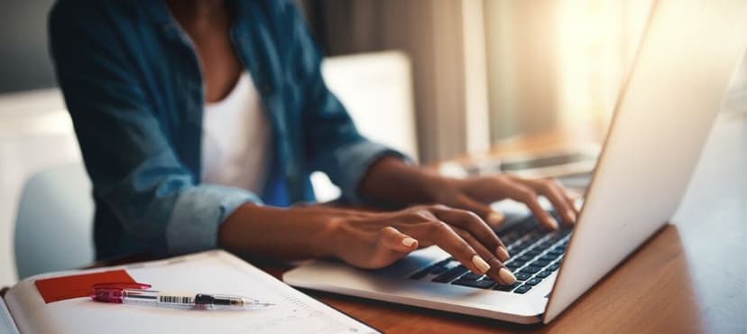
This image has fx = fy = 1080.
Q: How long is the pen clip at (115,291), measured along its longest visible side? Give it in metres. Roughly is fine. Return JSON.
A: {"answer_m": 0.05}
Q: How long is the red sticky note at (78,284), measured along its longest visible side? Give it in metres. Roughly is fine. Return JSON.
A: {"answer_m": 0.07}
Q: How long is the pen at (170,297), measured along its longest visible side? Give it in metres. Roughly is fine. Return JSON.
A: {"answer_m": 0.14}
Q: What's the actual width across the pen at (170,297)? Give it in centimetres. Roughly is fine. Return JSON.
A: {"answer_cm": 1}
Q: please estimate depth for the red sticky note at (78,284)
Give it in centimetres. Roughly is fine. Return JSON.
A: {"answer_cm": 88}
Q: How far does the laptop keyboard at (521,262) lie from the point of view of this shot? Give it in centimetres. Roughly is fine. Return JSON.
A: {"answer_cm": 91}
